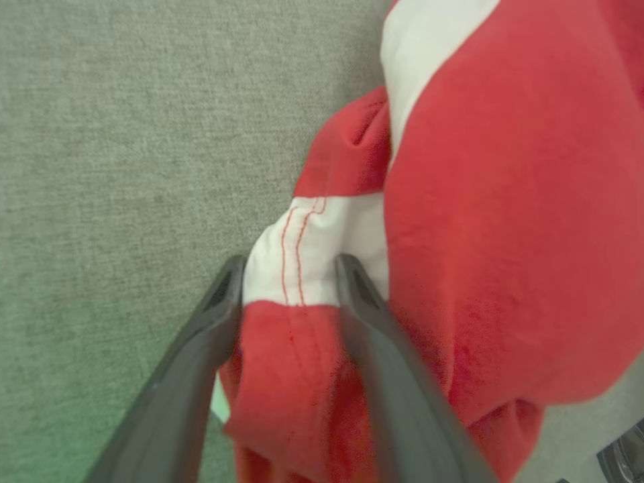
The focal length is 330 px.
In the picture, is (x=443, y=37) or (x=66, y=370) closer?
(x=66, y=370)

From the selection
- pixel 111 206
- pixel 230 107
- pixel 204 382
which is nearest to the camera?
pixel 204 382

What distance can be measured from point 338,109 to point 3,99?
0.11 meters

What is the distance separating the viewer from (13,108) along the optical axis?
0.08 m

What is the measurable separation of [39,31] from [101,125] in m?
0.04

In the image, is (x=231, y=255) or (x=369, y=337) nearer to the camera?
(x=369, y=337)

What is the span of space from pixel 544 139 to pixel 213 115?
4.00 inches

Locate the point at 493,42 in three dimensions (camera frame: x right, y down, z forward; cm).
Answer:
(5.0, -5.8, 10.1)

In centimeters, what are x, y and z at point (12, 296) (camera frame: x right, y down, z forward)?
(-8.1, 1.4, 7.4)

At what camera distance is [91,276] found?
0.08 m

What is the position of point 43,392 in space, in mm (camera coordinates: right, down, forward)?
(-72, 39, 73)

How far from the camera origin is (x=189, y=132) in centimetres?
10.4

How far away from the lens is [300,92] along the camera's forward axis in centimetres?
12.7

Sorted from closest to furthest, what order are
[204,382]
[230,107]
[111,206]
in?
[204,382] < [111,206] < [230,107]

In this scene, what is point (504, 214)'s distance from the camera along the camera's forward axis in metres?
0.10

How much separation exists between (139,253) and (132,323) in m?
0.02

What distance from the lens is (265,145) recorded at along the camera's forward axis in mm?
115

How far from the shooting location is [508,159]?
0.10m

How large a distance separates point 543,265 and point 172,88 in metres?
0.13

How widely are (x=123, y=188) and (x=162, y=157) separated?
0.01 meters

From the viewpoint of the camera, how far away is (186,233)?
0.10 m

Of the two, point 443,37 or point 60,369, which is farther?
point 443,37

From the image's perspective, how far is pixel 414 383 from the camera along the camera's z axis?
6.9 centimetres
